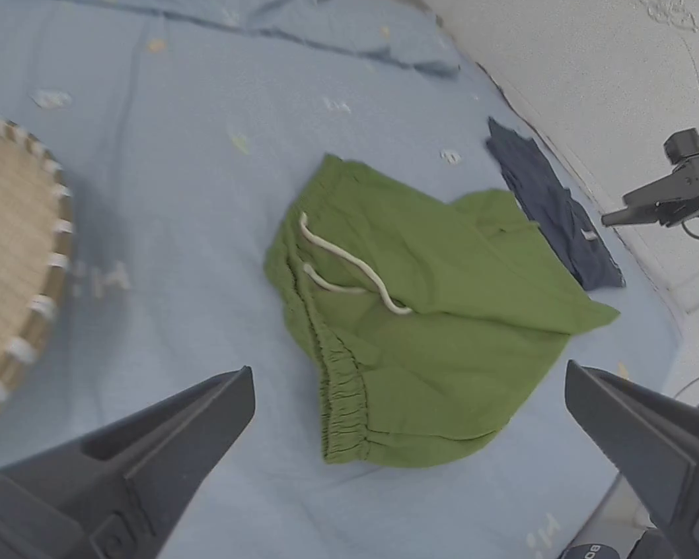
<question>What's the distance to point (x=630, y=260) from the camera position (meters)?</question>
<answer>approx. 0.687 m</answer>
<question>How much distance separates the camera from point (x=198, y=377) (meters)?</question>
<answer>approx. 0.259 m</answer>
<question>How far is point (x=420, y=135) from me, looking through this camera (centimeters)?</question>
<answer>approx. 57.6 cm</answer>
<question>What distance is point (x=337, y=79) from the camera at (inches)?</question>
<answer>approx. 22.2 in</answer>
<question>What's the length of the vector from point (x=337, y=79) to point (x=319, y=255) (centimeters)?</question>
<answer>approx. 42.0 cm</answer>
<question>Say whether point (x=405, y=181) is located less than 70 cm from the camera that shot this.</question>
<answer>yes</answer>
